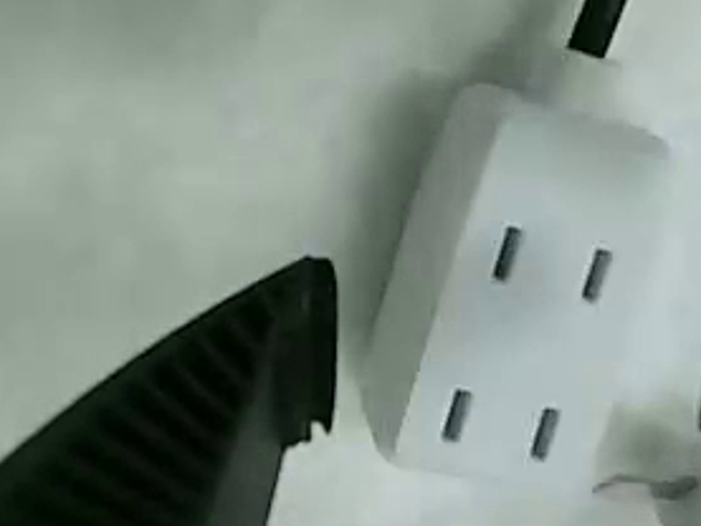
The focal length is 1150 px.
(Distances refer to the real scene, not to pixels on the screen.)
[INFO] direct distance the spot at pixel (92, 175)–the spot at pixel (593, 94): 7.7 cm.
[INFO] the spot at pixel (593, 94) z distance from camera: 17.4 cm.
[INFO] farther from camera (the spot at pixel (251, 458) vs the spot at pixel (92, 175)): The spot at pixel (92, 175).
[INFO] the spot at pixel (120, 132) distance from the spot at pixel (137, 16): 1.8 cm.
[INFO] the spot at pixel (251, 458) ↔ the spot at pixel (355, 299) distance: 7.4 cm.
[INFO] the spot at pixel (137, 16) distance from lens: 16.7 cm.
[INFO] the spot at pixel (532, 287) distance to camera: 16.5 cm.
[INFO] the spot at pixel (355, 299) depth estimate: 18.6 cm.
